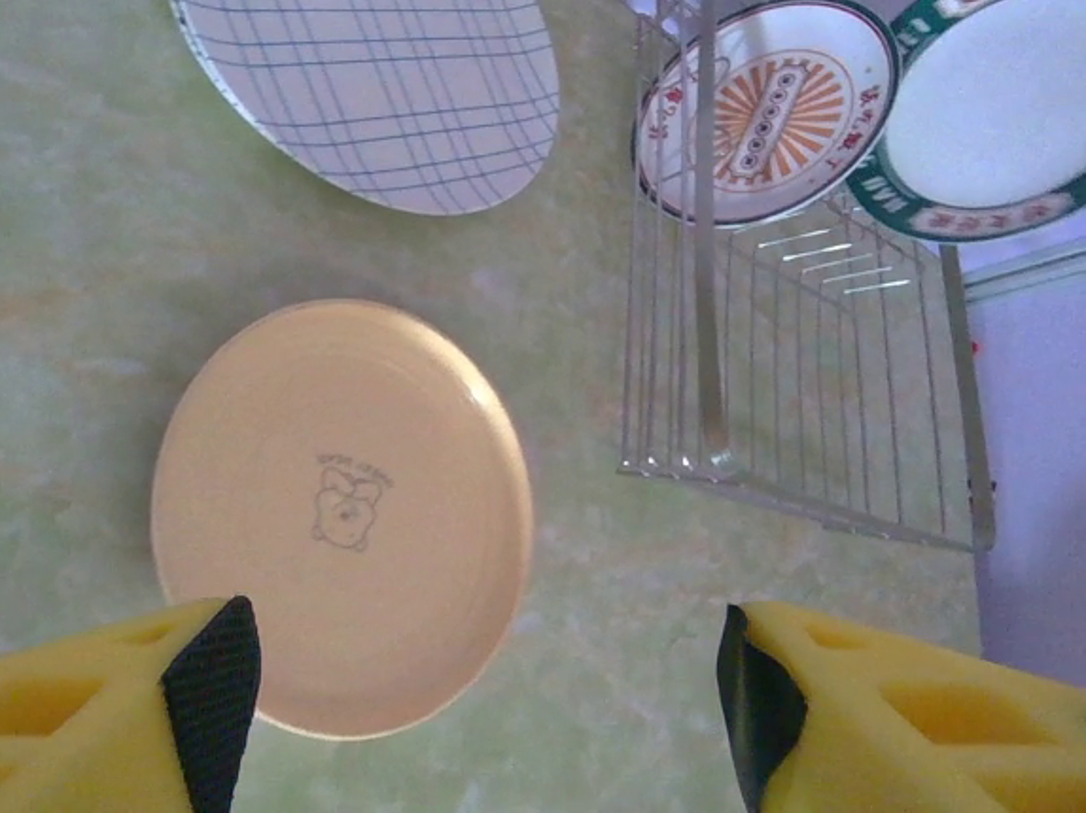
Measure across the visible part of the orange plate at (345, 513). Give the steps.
Real size ≈ 19.9 cm
Opposite edges: (219, 351), (476, 677)
Size in the image = √((476 - 219)² + (677 - 351)²) = 415 px
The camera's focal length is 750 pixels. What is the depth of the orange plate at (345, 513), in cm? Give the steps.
Depth = focal length × real size / size in the image = 750 × 19.9 / 415 = 36.0 cm
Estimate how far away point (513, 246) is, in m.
0.485
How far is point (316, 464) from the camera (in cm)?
37.0
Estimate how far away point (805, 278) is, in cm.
68.3
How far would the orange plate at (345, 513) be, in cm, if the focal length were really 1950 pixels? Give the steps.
Depth = focal length × real size / size in the image = 1950 × 19.9 / 415 = 93.5 cm
